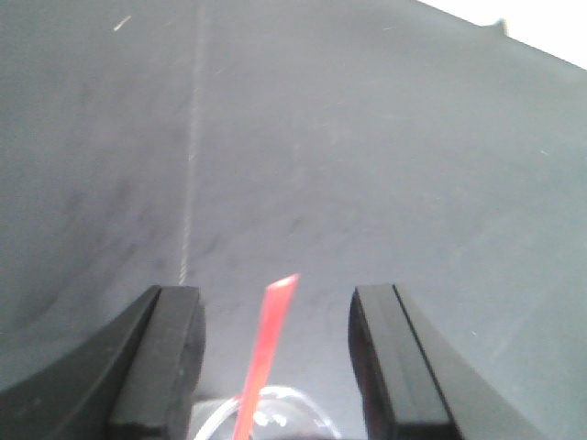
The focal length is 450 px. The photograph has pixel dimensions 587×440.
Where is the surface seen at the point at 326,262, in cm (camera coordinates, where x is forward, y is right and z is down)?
(28.0, 2.7, 3.9)

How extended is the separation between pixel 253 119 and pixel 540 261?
0.827 feet

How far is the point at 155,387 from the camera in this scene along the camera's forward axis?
0.07 m

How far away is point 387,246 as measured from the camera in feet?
1.00

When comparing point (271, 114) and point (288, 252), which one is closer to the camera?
point (288, 252)

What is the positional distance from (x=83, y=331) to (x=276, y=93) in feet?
0.63

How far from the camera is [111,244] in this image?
233mm

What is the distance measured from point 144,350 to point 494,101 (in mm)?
418

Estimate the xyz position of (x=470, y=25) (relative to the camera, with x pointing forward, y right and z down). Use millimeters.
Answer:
(454, 187, -174)

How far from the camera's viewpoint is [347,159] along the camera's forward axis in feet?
1.05

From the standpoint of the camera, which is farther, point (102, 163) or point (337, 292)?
point (337, 292)

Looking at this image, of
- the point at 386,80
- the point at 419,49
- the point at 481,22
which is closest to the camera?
the point at 386,80

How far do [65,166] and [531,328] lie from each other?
0.33 meters

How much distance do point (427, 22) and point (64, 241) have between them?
366 mm

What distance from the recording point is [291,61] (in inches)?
13.19

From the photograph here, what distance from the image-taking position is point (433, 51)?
1.350 ft

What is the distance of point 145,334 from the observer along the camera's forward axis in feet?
0.29

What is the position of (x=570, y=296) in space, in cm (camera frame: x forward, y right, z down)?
(35.8, 22.6, 7.6)

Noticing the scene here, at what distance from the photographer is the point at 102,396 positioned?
70 millimetres

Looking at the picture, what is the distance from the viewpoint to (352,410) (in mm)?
250

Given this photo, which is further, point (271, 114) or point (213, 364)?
point (271, 114)

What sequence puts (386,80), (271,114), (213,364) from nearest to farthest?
(213,364)
(271,114)
(386,80)

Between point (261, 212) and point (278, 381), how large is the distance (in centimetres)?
9.6
